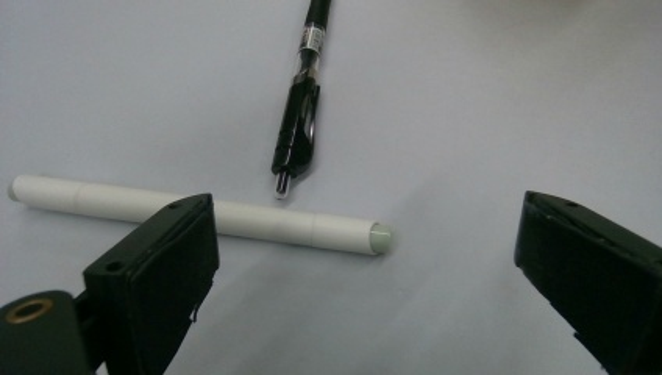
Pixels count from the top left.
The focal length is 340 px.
**Compare the depth of the pen located at (300, 110) and point (516, 300); which is closer to the camera?
a: the pen located at (300, 110)
b: point (516, 300)**
b

**Compare the depth of point (284, 46) and the marker located at (234, 219); which is closer to the camera?
a: the marker located at (234, 219)
b: point (284, 46)**
a

**Compare the depth of point (169, 269) and point (456, 27); which is closer to the camera?
a: point (169, 269)
b: point (456, 27)**
a

**Compare the depth of point (628, 353) and point (469, 238); which is closer to the camera?
a: point (628, 353)
b: point (469, 238)**
a

**For this image, determine the depth of point (44, 167).
a: 14.7 centimetres
b: 32.1 centimetres**
a

